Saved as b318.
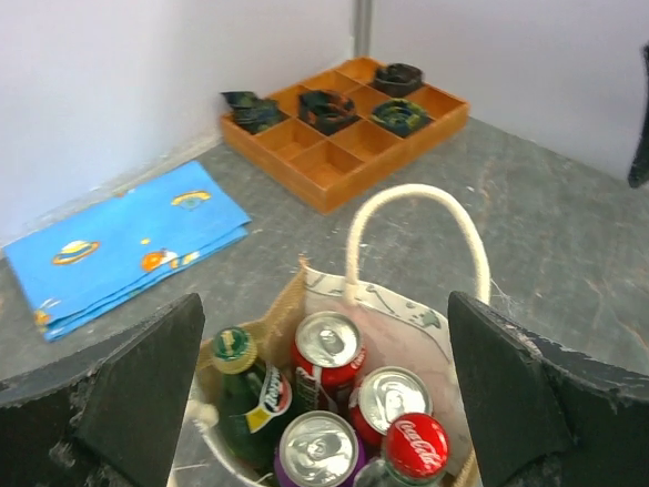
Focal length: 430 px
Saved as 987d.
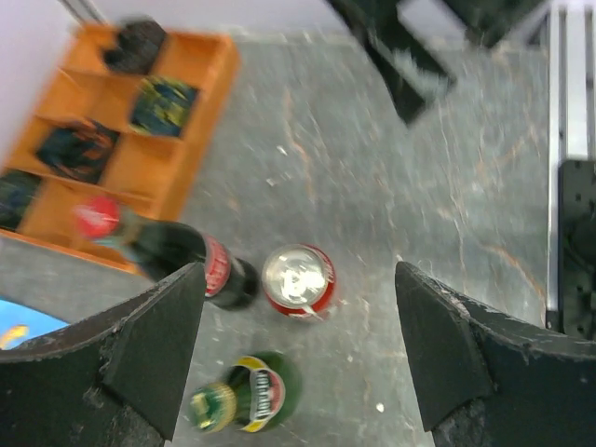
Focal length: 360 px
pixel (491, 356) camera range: 7.2 centimetres
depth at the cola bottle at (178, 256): 26.7 centimetres
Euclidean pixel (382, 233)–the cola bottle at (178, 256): 24.3 centimetres
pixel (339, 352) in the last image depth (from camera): 39.0 centimetres
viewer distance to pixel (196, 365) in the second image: 41.0 centimetres
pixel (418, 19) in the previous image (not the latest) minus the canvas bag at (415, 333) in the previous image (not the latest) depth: 46.5 centimetres
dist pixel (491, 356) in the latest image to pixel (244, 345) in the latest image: 37.0 centimetres
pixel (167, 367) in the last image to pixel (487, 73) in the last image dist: 51.7 centimetres
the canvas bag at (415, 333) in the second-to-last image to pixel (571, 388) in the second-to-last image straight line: 29.4 centimetres
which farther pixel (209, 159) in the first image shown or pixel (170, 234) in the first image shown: pixel (209, 159) in the first image shown
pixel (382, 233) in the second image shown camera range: 42.5 centimetres
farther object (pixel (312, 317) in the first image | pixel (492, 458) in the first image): pixel (312, 317) in the first image
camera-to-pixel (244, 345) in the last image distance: 40.9 centimetres
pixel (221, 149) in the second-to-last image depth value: 74.2 centimetres
